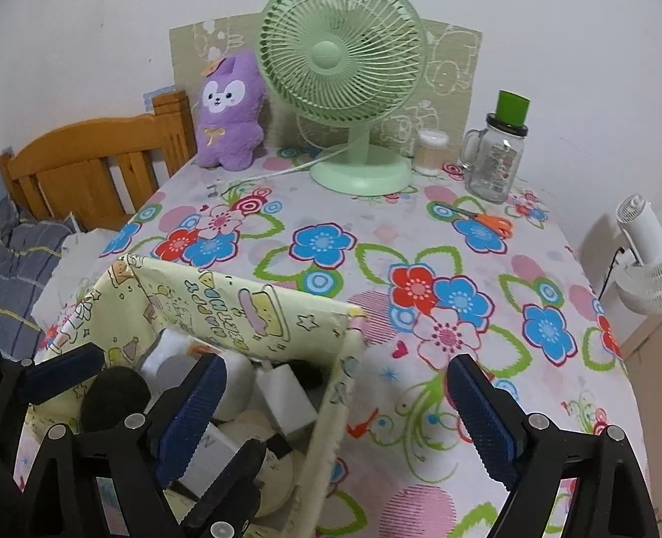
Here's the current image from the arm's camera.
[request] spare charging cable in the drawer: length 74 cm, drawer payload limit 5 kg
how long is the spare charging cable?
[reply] The spare charging cable is 74 cm long.
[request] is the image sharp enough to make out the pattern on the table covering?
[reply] Yes, the pattern is clear enough to make out.
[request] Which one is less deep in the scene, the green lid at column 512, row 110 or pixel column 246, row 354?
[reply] Going with pixel column 246, row 354.
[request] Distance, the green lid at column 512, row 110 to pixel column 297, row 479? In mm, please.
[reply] Estimated: 512 mm.
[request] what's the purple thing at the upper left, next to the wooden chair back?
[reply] a purple plush toy
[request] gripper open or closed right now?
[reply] The gripper is open, with its fingers spread well apart.
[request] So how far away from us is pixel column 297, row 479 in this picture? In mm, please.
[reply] I'd estimate 169 mm.
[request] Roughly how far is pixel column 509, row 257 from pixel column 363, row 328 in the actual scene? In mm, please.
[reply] Around 292 mm, point to point.
